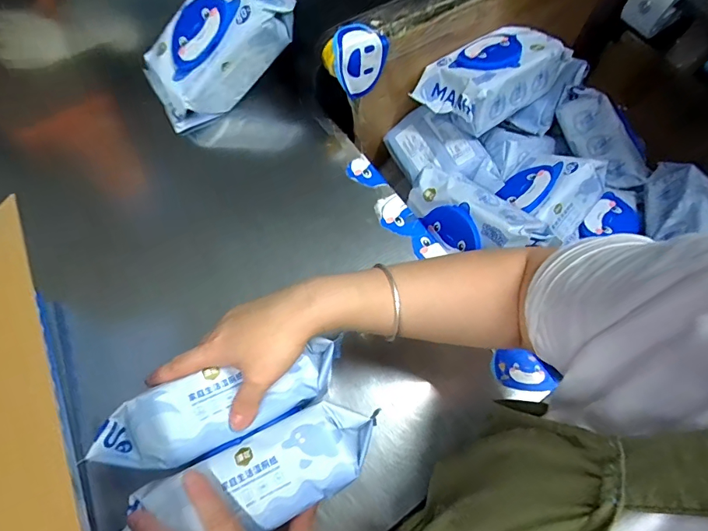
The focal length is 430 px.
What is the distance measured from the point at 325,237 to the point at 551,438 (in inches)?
14.04

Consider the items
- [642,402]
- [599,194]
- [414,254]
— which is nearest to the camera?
[642,402]

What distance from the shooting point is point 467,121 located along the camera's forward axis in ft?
1.98

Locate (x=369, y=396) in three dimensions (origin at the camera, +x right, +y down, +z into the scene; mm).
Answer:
(17, 141, 467)

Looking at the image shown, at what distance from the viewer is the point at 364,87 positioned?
0.59 meters

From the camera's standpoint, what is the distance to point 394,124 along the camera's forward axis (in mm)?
711

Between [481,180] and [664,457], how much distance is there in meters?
0.49

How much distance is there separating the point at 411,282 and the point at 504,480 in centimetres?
17.3

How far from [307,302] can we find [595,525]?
216 millimetres

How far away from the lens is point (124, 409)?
35.5 centimetres

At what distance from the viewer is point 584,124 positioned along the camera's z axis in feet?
2.33

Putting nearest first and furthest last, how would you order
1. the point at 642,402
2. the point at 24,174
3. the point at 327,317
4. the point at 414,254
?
the point at 642,402 → the point at 327,317 → the point at 414,254 → the point at 24,174

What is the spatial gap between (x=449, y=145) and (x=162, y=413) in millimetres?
516

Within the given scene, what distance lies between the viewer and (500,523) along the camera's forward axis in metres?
0.22

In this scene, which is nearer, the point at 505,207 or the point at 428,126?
the point at 505,207

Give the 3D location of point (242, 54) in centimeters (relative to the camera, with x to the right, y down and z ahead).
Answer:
(-13.9, -26.2, 54.1)

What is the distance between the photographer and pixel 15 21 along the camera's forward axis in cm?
83.0

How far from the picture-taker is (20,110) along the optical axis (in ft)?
3.65

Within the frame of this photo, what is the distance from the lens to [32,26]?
84.7cm

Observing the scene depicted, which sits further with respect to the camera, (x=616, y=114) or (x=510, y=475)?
(x=616, y=114)

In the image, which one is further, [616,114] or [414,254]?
[616,114]

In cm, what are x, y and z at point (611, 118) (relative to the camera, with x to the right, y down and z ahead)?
(40.2, -22.9, 67.7)

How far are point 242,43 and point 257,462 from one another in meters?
0.47
